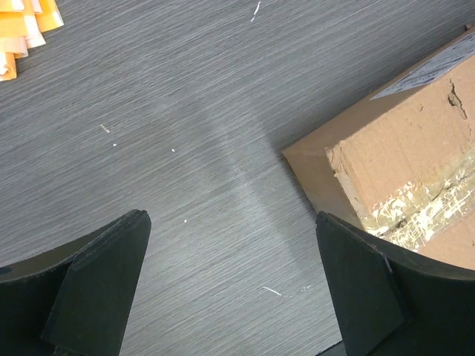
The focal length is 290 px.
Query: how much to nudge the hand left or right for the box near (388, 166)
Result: Something like 11.5 centimeters to the right.
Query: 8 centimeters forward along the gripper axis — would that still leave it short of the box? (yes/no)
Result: No
